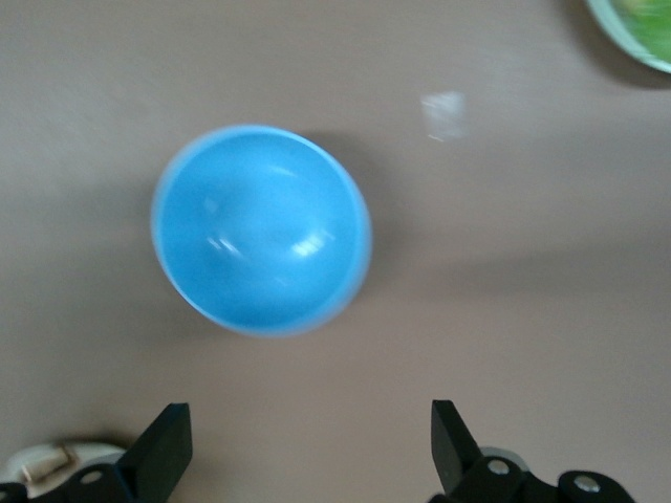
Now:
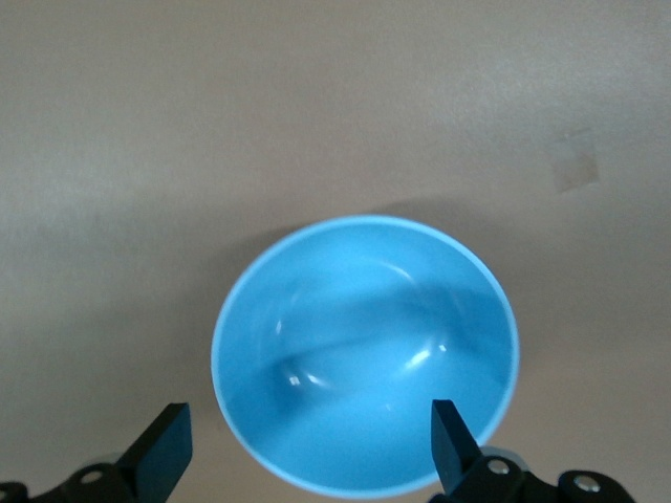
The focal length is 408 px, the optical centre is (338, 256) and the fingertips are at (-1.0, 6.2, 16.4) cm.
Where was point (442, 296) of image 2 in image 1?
[323, 201]
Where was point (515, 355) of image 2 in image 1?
[359, 243]
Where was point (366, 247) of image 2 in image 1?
[278, 158]
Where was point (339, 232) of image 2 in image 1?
[258, 139]
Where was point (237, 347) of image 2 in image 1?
[179, 222]
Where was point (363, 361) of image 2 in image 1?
[269, 245]
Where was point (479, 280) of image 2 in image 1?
[344, 191]
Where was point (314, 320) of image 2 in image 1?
[238, 210]
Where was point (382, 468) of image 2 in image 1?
[271, 317]
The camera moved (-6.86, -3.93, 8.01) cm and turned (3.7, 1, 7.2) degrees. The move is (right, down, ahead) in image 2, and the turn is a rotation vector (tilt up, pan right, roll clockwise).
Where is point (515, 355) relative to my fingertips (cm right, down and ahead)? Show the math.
In image 1: (359, 243)
Lens distortion: small
With the camera's turn undone = (359, 243) rotated by (-3.7, -1, -7.2) degrees = (352, 267)
Disparity in x = 352 - 515 = -163 px
Pixels from centre = 352 - 338 = 14 px
Depth = (focal length * move right - pixels from centre * move ahead) / disparity = (408 * (-6.86) - 14 * 8.01) / (-163) = (-2798.88 - 112.14) / (-163) = -2911.02 / (-163) = 17.9 cm
Right of the camera = (x - centre x) * depth / focal length = (515 - 338) * 17.9 / 408 = 7.8 cm
Down from the camera = (y - centre y) * depth / focal length = (355 - 256) * 17.9 / 408 = 4.3 cm
From the fingertips = (right, down, depth) - fingertips = (7.8, 4.3, 17.9) - (-1.0, 6.2, 16.4) = (8.8, -1.9, 1.5) cm
Between the fingers? no
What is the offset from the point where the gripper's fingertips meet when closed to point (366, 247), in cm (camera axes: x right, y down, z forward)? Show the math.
In image 1: (278, 158)
Lens distortion: small
With the camera's turn undone = (278, 158) rotated by (-3.7, -1, -7.2) degrees = (261, 194)
Disparity in x = 261 - 366 = -105 px
Pixels from centre = 261 - 338 = -77 px
Depth = (focal length * move right - pixels from centre * move ahead) / disparity = (408 * (-6.86) - (-77) * 8.01) / (-105) = (-2798.88 - (-616.77)) / (-105) = -2182.11 / (-105) = 20.8 cm
Right of the camera = (x - centre x) * depth / focal length = (366 - 338) * 20.8 / 408 = 1.4 cm
Down from the camera = (y - centre y) * depth / focal length = (247 - 256) * 20.8 / 408 = -0.5 cm
From the fingertips = (right, down, depth) - fingertips = (1.4, -0.5, 20.8) - (-1.0, 6.2, 16.4) = (2.4, -6.7, 4.4) cm
Between the fingers? no
